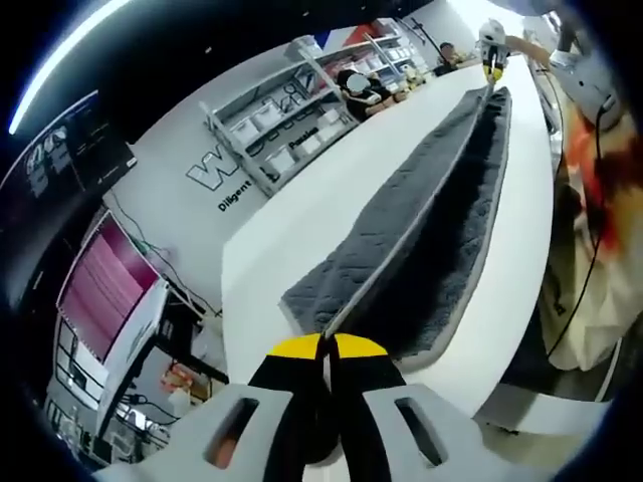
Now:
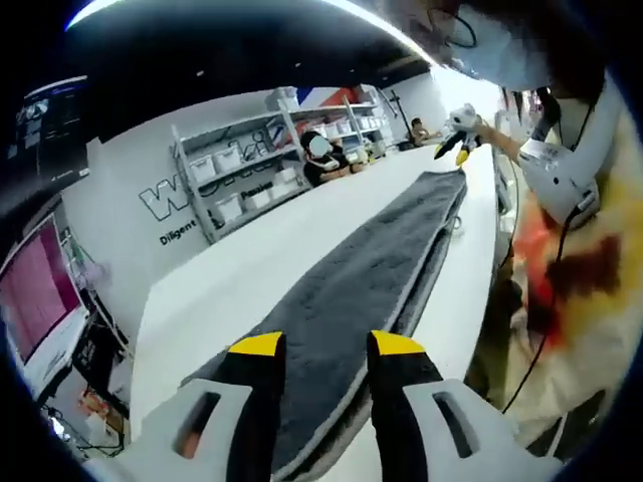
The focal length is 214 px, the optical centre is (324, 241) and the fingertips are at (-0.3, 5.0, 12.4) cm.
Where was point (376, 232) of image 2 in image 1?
[429, 153]
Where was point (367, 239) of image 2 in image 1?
[421, 161]
